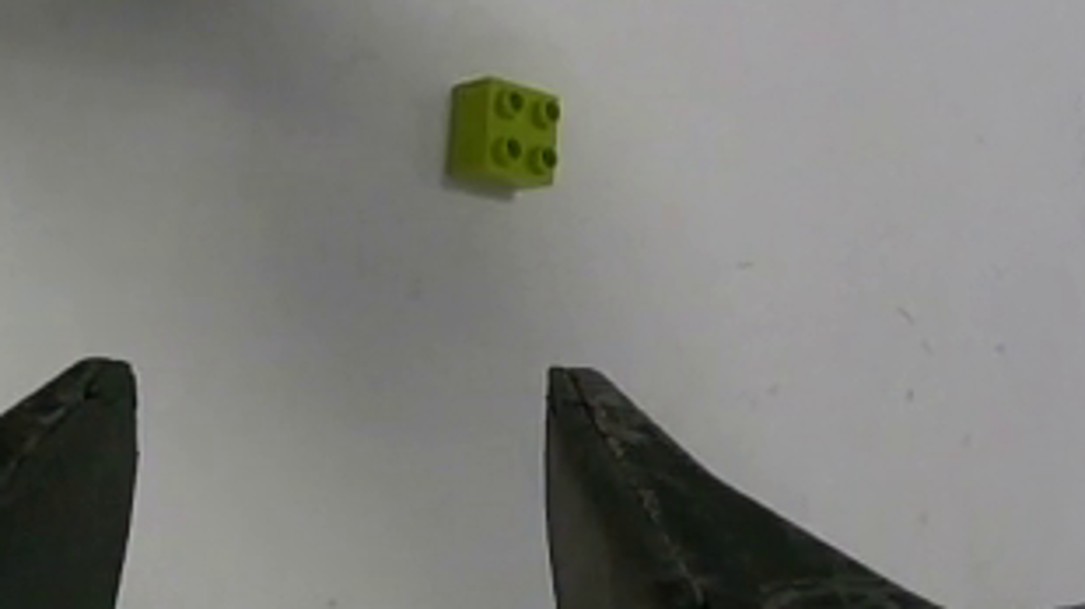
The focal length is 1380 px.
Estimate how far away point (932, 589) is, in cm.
62.0
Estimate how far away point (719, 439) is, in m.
0.535
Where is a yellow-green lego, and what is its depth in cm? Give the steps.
Location: (498, 120)
Edge pixels: (504, 78), (504, 187)
Size in pixels = 187 - 78 = 109 px
Real size: about 3.6 cm
Depth = focal length * real size / size in pixels = 1380 * 3.6 / 109 = 45.6 cm
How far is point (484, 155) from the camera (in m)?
0.450
